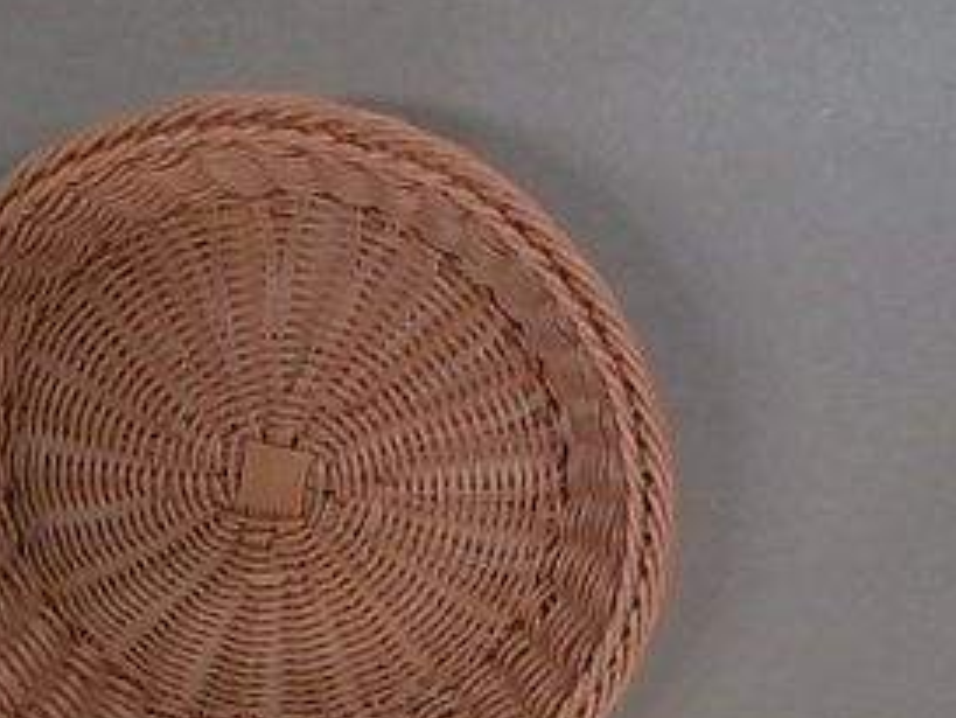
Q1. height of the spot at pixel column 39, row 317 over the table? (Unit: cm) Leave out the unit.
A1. 1.7

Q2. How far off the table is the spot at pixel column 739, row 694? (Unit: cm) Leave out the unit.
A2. 0.0

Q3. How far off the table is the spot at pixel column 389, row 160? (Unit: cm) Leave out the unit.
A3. 5.9

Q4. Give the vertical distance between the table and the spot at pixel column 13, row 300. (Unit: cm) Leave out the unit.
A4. 2.9

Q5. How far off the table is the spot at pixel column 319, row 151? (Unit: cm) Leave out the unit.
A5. 5.7

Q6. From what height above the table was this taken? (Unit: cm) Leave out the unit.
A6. 51.5

